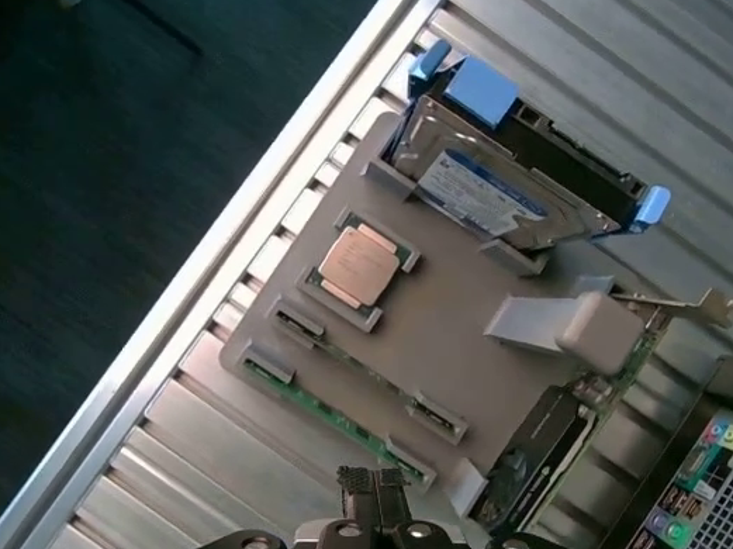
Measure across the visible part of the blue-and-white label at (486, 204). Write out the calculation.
True size ≈ 5.7 cm
Edges: (432, 166), (516, 225)
Size in the image = √((516 - 432)² + (225 - 166)²) = 103 px
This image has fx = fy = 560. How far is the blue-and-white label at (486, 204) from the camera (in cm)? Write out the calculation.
Depth = focal length · true size / size in the image = 560 · 5.7 / 103 = 31.0 cm
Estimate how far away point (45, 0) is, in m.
1.252
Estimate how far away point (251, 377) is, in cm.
37.4
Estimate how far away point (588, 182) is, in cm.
23.1
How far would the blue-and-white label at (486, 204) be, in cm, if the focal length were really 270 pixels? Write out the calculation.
Depth = focal length · true size / size in the image = 270 · 5.7 / 103 = 14.9 cm
